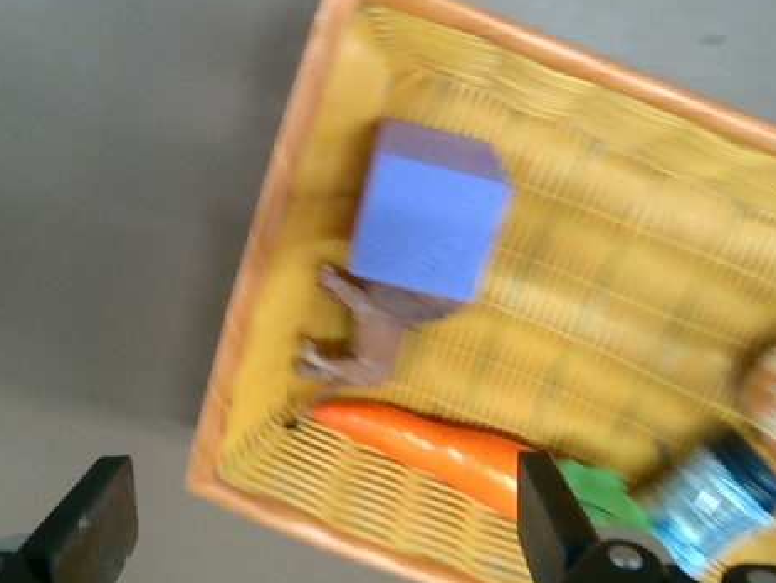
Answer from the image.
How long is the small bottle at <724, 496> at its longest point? About 7.0 cm.
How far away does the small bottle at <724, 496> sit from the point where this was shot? About 34.8 cm.
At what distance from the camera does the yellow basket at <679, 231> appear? About 34.6 cm.
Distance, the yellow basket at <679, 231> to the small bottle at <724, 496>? About 14.6 cm.
